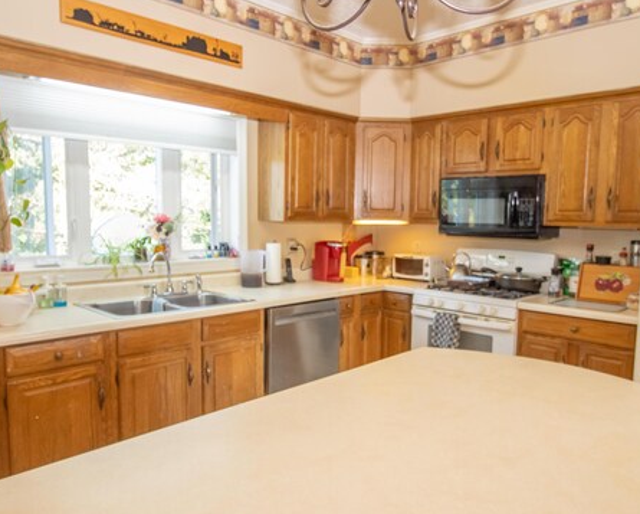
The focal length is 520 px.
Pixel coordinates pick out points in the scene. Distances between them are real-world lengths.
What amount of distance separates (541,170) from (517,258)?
26.5 inches

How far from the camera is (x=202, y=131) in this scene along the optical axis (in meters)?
3.55

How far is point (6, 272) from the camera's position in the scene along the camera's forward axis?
8.76 feet

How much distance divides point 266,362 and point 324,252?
1163 mm

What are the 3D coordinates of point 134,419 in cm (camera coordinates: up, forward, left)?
(-81, 257, 92)

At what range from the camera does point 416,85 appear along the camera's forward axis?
4.05 metres

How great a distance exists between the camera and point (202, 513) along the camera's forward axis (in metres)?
0.89

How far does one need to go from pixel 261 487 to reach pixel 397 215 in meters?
3.32

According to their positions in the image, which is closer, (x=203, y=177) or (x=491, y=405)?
(x=491, y=405)

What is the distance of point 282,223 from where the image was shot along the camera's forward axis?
13.2 ft

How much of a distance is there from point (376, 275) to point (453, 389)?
2834mm

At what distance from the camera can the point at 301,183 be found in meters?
3.76

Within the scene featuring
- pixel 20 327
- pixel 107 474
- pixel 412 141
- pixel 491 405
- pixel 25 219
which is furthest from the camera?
pixel 412 141

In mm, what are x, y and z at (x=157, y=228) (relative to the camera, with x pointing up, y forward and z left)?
(173, 3203, 992)

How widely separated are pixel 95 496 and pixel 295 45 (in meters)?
3.35

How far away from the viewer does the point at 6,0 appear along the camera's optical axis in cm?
242

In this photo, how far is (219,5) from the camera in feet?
10.5

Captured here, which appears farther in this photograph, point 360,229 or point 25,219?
point 360,229

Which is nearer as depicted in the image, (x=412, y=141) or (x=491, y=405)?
(x=491, y=405)

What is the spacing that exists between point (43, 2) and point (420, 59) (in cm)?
259

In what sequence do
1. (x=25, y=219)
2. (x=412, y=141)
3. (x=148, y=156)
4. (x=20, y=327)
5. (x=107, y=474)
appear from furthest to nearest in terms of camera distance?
1. (x=412, y=141)
2. (x=148, y=156)
3. (x=25, y=219)
4. (x=20, y=327)
5. (x=107, y=474)

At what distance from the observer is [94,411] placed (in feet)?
7.92

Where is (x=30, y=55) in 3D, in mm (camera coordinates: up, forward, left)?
(951, 2525, 1366)
